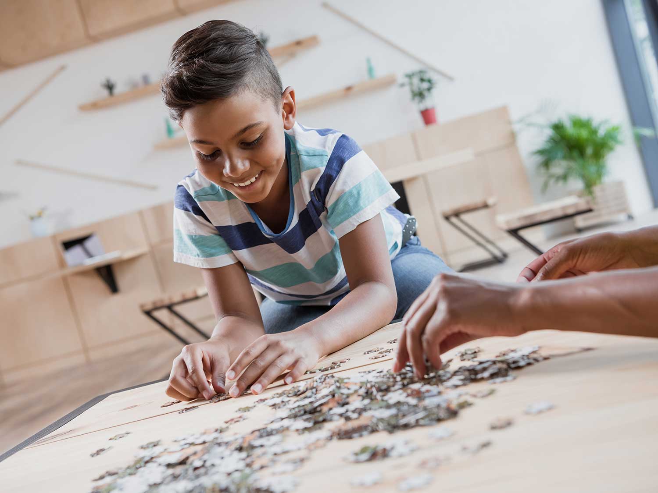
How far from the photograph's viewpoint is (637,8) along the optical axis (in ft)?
16.6

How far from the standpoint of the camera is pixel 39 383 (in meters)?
5.12

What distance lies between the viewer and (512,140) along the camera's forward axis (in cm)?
507

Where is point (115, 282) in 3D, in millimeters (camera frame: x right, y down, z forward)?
(-2037, 343, 5488)

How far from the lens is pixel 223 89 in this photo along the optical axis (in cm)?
125

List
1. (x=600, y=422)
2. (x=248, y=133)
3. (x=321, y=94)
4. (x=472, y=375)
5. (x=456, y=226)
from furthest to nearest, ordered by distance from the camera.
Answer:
(x=321, y=94) > (x=456, y=226) > (x=248, y=133) > (x=472, y=375) > (x=600, y=422)

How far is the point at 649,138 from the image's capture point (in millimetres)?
5305

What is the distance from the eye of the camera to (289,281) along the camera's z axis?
1.73m

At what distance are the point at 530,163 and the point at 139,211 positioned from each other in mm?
3706

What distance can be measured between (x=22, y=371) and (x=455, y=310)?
5977mm

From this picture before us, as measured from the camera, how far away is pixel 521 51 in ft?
17.5

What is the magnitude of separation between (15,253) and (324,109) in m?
3.30

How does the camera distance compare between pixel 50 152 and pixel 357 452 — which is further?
pixel 50 152

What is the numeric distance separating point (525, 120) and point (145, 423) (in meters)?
5.05

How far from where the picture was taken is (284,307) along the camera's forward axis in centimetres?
194

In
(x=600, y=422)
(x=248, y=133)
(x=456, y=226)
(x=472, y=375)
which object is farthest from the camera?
(x=456, y=226)

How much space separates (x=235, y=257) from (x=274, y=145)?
39 cm

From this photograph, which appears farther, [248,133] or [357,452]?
[248,133]

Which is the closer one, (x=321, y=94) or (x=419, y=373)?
(x=419, y=373)

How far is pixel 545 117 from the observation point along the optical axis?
17.6 feet

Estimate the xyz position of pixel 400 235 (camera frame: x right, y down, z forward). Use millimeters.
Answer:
(236, -36, 1892)

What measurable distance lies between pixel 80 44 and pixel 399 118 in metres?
3.25

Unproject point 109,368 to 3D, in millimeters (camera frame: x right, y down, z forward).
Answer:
(-1845, 1028, 4840)
